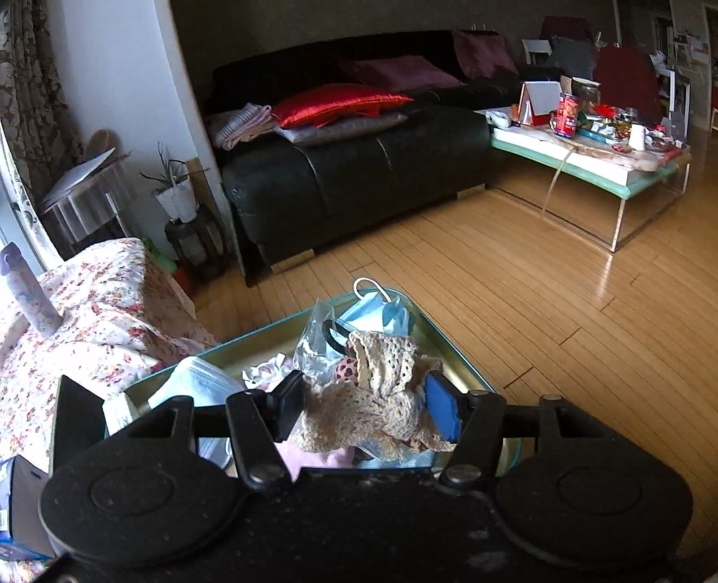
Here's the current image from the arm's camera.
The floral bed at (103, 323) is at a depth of 37.0cm.
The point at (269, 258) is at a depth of 103.5cm.
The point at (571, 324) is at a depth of 70.3cm.
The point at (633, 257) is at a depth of 83.2cm.
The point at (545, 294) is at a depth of 79.9cm.
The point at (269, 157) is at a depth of 94.5cm.
